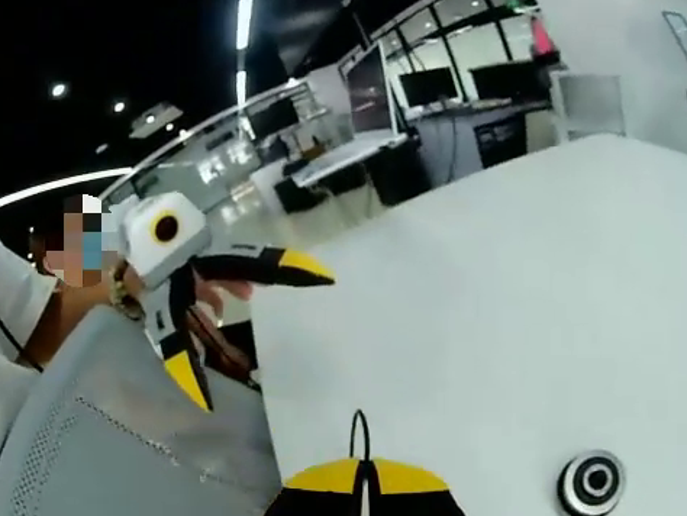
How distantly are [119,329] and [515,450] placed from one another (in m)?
0.317

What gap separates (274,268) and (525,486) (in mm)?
242

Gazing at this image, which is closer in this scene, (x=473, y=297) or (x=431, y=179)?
(x=473, y=297)

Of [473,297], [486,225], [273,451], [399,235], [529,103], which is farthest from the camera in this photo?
[529,103]

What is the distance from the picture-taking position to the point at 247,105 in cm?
495.8

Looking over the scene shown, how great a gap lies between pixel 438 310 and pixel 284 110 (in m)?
3.671

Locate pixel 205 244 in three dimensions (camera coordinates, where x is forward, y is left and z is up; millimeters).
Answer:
(259, 125, 16)

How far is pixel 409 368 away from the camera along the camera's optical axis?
242mm

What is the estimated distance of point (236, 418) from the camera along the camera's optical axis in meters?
0.244

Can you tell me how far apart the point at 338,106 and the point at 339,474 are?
17.004ft

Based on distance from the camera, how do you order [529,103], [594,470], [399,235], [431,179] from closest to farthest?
[594,470]
[399,235]
[529,103]
[431,179]

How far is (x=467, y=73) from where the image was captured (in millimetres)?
3192

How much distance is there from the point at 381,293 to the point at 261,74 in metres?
5.464

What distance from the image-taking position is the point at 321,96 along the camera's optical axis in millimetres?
4640

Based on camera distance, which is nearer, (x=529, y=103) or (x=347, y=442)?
(x=347, y=442)

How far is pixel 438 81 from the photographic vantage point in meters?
2.381

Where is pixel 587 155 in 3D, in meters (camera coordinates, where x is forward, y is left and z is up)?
(0.546, -0.579, 0.284)

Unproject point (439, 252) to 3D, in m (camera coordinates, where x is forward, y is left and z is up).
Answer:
(0.385, -0.124, 0.009)

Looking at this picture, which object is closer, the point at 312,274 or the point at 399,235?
the point at 312,274

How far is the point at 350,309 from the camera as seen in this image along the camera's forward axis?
350mm

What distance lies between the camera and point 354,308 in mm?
349

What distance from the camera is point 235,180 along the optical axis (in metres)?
5.271

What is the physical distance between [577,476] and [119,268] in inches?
15.97
